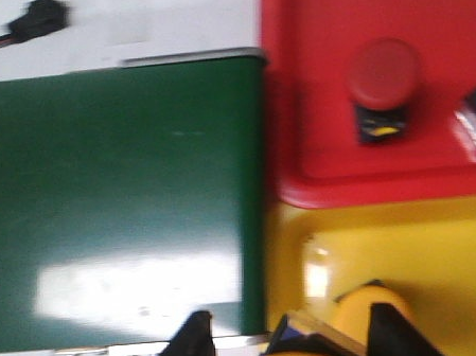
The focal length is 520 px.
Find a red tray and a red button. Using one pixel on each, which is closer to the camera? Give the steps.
Red tray: pixel (456, 12), depth ≈ 34.0 cm
Red button: pixel (383, 74), depth ≈ 26.0 cm
Depths: 26.0 < 34.0
Answer: red button
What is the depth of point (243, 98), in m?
0.28
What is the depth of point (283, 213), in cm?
30.2
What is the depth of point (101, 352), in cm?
27.3
